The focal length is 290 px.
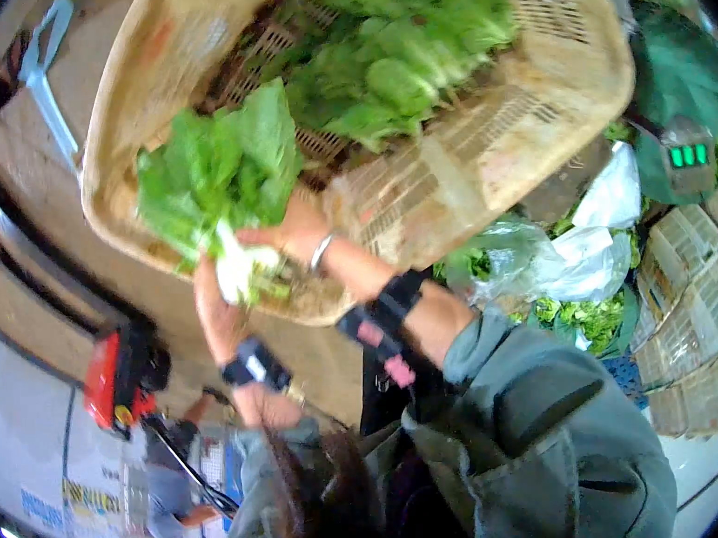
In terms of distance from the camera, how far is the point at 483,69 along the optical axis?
38.5 cm

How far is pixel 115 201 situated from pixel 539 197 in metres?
0.95

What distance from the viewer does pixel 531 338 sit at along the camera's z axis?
0.22m

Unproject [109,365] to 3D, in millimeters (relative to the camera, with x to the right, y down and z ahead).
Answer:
(-1064, 415, 816)

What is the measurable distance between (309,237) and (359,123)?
297mm

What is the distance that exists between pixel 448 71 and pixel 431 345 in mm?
439

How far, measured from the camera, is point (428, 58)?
369mm

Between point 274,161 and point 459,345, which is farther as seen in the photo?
point 274,161

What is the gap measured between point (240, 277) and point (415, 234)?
261mm

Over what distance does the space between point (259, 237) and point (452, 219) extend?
261mm

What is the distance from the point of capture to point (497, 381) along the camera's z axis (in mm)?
213

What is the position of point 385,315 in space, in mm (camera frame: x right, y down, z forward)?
(27, 47, 283)

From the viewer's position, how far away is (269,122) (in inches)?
11.01

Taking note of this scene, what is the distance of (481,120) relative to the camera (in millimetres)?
400

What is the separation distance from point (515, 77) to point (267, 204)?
44.9 centimetres

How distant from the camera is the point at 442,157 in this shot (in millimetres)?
448

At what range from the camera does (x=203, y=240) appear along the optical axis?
0.848 ft

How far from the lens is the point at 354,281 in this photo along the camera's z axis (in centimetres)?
28.5

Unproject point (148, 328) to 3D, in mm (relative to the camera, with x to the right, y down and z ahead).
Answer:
(-937, 266, 1004)
